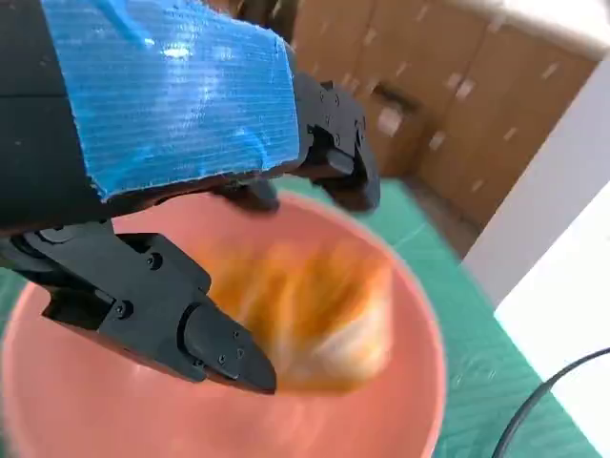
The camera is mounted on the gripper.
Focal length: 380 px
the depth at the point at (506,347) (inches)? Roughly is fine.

About 13 inches.

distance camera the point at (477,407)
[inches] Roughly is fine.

About 11 inches from the camera.

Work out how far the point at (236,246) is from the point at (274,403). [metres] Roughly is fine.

About 0.11 metres.

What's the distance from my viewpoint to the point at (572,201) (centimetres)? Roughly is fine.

About 74 centimetres.

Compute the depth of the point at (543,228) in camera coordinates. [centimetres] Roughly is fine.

About 80 centimetres.

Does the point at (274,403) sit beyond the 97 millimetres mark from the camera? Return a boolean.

true

